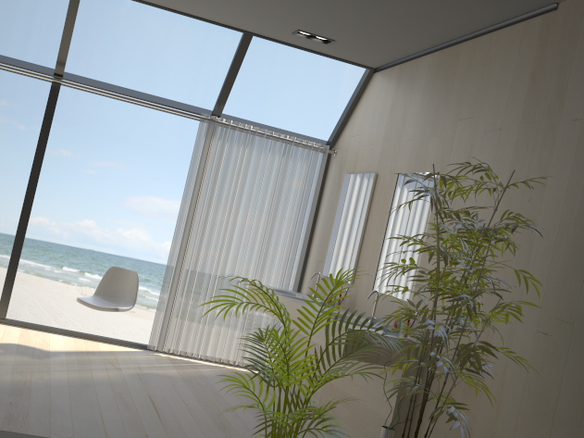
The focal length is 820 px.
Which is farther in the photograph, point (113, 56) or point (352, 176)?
point (113, 56)

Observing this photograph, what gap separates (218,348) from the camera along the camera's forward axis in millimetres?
7145

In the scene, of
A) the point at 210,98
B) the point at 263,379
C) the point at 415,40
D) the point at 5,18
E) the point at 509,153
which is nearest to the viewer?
the point at 263,379

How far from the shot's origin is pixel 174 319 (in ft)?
23.0

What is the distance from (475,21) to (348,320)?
236 centimetres

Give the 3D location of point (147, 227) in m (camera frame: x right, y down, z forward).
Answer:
(-3.03, 0.17, 17.09)

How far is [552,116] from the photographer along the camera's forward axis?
4256 millimetres

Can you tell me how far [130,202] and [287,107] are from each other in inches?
152

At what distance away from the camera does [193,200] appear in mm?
7029

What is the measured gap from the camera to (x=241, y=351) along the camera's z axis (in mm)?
7232

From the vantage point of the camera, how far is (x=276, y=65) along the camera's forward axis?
17411 mm

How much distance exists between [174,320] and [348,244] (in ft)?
5.50

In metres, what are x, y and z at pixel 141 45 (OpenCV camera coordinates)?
(-3.16, -3.63, 17.00)

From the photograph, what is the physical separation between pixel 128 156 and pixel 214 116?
407 inches

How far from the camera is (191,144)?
17.2m

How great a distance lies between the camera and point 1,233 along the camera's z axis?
16.3 metres

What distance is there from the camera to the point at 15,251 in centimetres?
671

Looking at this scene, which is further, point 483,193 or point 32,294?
point 32,294

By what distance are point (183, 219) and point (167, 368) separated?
1277 millimetres

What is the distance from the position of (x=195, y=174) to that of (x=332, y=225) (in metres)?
1.25

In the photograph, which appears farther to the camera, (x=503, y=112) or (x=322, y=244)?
(x=322, y=244)

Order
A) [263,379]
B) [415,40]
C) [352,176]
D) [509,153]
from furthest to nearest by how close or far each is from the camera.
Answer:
[352,176] → [415,40] → [509,153] → [263,379]

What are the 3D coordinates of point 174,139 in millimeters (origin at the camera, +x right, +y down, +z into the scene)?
(-2481, -1679, 17163)
